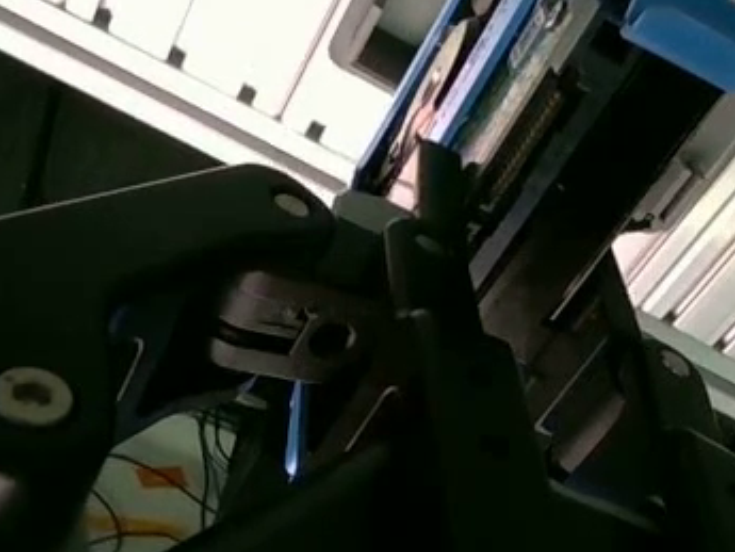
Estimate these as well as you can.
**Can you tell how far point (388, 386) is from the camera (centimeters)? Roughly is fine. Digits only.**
10

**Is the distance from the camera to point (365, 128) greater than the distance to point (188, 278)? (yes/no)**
Yes.

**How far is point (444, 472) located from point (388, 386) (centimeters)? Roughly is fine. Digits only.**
2

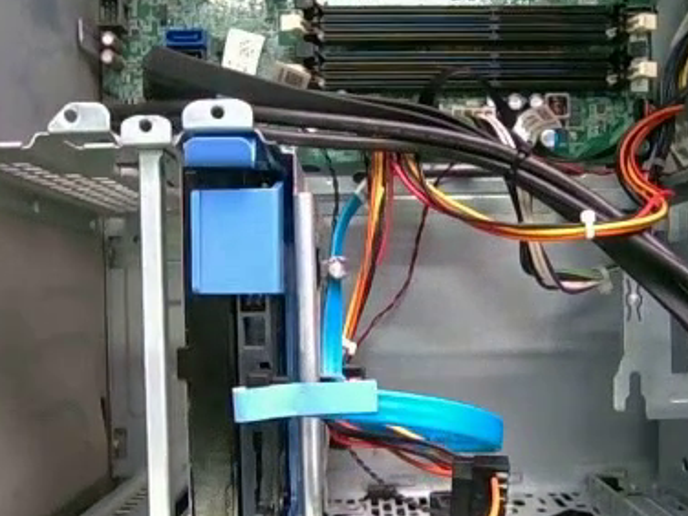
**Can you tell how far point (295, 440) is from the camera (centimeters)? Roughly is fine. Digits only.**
19

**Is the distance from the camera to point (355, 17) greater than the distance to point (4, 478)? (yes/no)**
Yes.

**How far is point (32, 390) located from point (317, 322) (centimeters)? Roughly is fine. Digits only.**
12

